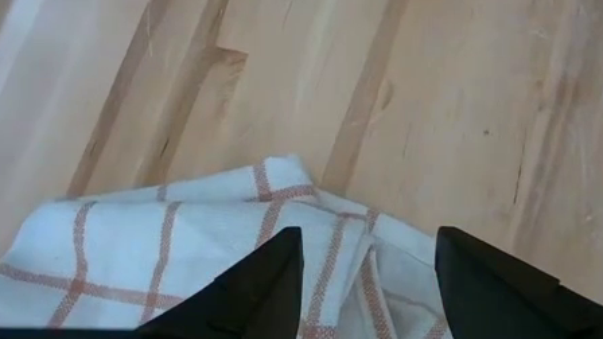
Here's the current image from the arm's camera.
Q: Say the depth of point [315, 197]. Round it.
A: 23 cm
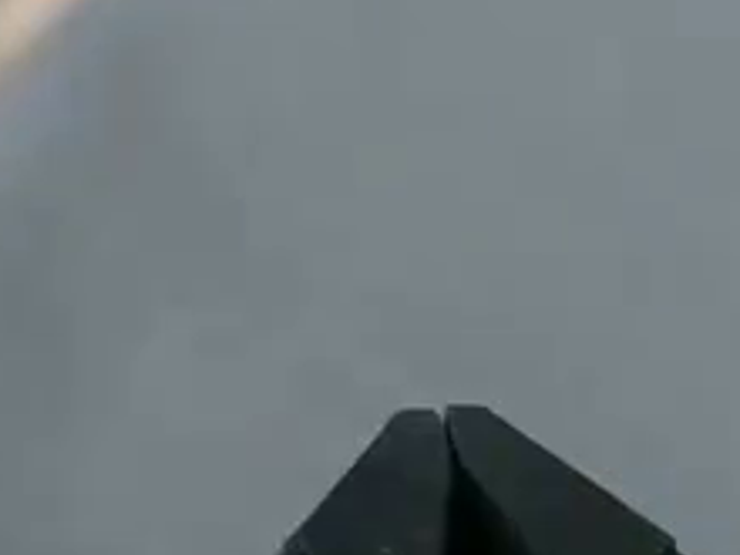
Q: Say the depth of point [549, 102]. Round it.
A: 19 cm
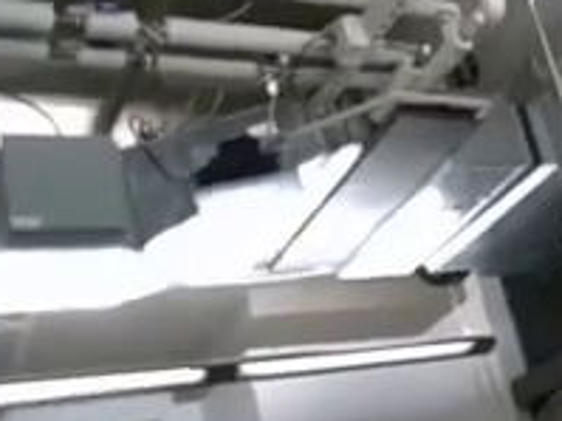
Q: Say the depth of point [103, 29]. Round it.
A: 249 cm
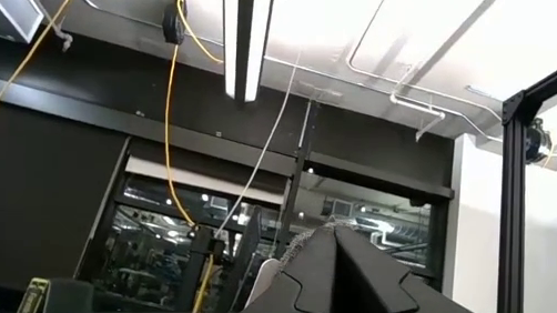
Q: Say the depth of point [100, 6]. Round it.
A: 309 cm
